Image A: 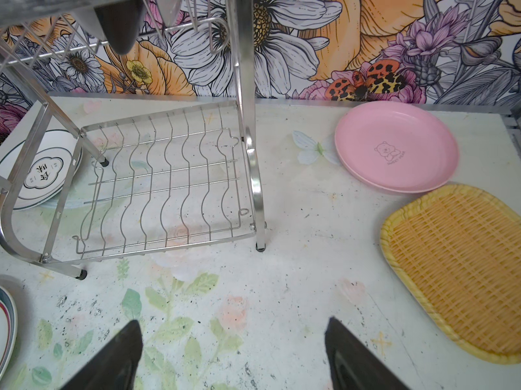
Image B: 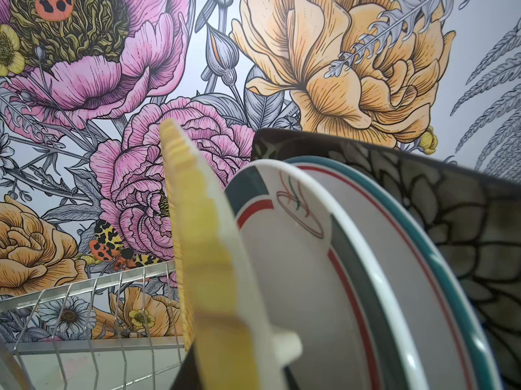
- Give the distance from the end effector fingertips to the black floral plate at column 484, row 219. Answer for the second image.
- 9.6 cm away.
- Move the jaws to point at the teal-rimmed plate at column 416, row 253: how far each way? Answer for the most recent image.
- Shift 6.5 cm right and 4.0 cm up.
